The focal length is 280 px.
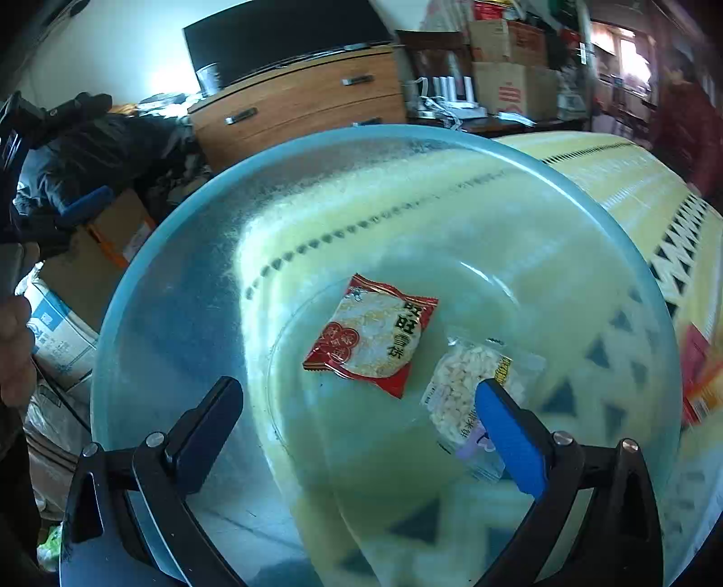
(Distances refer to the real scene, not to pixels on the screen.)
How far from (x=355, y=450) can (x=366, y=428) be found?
0.02 metres

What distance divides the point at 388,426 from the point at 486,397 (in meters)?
0.11

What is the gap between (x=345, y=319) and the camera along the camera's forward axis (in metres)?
0.21

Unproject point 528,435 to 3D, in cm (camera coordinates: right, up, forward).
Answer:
(4.9, -4.0, 6.4)

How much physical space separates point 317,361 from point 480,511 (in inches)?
6.32

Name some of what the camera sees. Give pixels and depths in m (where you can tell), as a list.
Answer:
- red rice-cracker packet [373,334]: 0.198 m
- clear blue-tinted plastic bowl [189,280]

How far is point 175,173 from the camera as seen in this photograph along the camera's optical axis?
74.9 cm

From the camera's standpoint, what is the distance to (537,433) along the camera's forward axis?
6.4cm

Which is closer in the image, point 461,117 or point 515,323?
point 515,323

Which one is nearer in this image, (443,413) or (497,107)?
(443,413)

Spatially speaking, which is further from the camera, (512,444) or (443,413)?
(443,413)

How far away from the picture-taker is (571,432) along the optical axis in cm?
14.7

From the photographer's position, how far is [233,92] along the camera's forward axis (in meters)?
0.64

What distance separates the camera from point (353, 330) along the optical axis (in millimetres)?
203

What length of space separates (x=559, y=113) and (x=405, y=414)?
6.050ft

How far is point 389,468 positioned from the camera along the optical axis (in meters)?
0.16

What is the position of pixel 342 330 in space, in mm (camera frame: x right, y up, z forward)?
(-14, -22, 205)

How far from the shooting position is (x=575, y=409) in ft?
0.52
